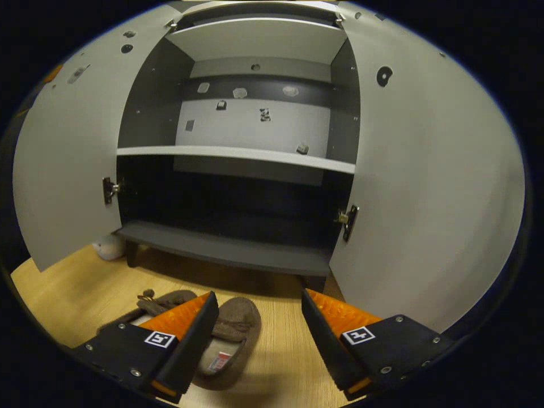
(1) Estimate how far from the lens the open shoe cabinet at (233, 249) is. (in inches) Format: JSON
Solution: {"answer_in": 13.0}
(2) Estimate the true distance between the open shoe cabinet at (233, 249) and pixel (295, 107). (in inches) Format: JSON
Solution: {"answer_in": 19.6}
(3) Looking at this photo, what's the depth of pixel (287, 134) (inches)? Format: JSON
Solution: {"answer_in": 20.7}
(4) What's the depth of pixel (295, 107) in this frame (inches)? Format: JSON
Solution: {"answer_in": 19.6}
